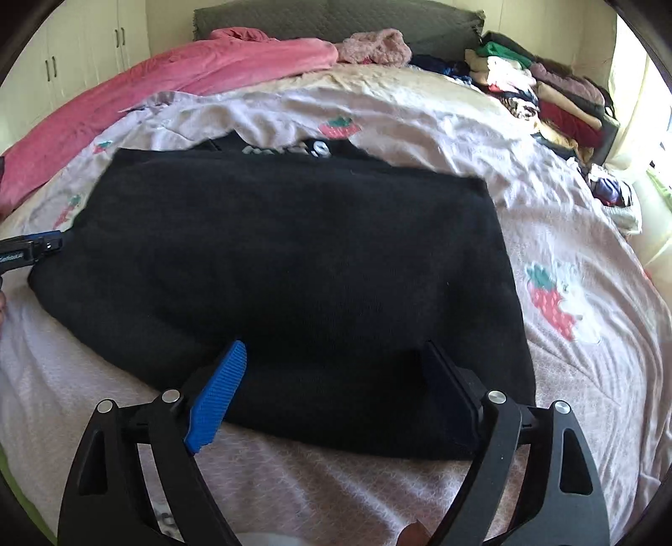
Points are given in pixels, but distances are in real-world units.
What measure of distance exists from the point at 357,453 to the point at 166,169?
0.260 meters

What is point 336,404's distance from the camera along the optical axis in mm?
100

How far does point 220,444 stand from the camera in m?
0.091

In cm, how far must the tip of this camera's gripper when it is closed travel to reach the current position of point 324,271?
4.0

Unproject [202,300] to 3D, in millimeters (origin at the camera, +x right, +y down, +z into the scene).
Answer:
(-68, 13, 120)

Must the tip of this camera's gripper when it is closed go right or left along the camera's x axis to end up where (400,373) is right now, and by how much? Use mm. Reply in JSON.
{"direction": "right", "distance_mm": 28}

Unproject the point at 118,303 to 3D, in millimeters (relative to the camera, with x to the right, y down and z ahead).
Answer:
(-130, 17, 115)

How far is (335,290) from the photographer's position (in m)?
0.125

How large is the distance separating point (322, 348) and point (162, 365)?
0.268ft

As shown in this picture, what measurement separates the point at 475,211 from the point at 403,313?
0.111m

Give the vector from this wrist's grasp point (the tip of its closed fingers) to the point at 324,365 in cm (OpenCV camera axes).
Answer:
(-0.5, 0.3, -2.0)

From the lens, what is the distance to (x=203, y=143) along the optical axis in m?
0.239

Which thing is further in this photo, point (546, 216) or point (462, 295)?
point (546, 216)

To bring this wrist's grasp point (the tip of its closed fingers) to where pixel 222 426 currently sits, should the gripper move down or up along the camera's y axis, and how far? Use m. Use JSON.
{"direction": "down", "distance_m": 0.033}

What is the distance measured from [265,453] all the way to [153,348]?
76mm

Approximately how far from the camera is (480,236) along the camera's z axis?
15.5cm

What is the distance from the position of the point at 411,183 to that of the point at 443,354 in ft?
0.454

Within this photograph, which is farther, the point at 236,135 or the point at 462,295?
the point at 236,135

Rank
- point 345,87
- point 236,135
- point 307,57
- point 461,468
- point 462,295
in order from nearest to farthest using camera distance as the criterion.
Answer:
point 461,468
point 462,295
point 236,135
point 345,87
point 307,57

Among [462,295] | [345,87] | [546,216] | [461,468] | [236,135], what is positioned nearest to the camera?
[461,468]

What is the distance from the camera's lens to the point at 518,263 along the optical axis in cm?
16.9

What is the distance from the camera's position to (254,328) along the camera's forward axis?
0.116m

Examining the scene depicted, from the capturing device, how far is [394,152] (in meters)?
0.246

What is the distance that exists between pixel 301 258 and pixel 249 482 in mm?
114

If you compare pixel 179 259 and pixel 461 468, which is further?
pixel 179 259

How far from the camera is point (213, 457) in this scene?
87 millimetres

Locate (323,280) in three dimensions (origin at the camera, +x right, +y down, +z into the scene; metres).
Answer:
(-0.005, 0.002, 0.127)
